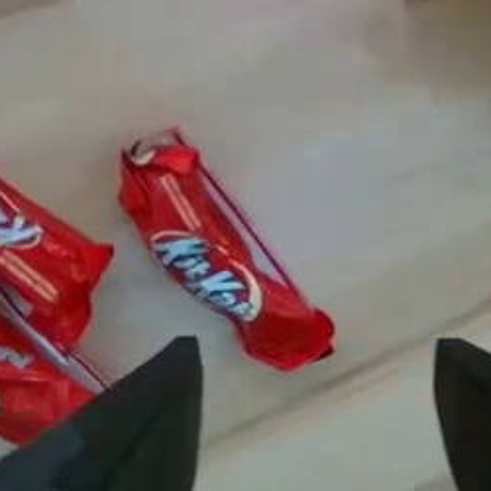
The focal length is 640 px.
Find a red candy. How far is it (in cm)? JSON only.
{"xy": [211, 254], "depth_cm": 17.5}
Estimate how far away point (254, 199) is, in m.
0.20
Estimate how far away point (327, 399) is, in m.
0.22
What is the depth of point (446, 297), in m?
0.23
